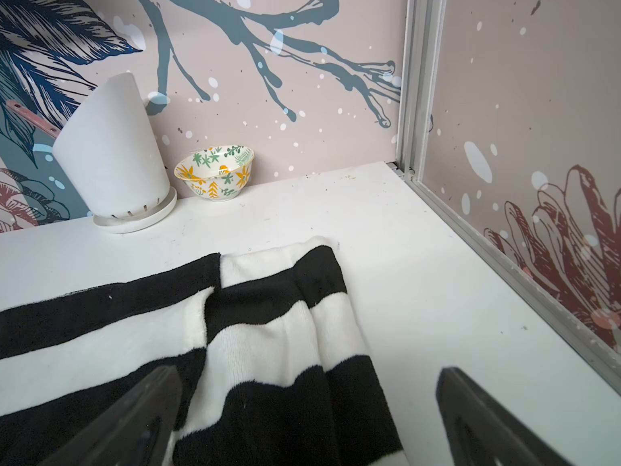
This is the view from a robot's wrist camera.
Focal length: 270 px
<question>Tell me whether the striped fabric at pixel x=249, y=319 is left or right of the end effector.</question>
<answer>Left</answer>
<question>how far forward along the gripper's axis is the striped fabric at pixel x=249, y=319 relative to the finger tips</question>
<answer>Approximately 127 millimetres</answer>
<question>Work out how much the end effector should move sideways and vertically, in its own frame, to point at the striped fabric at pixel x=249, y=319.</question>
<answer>Left 53 millimetres, down 98 millimetres</answer>
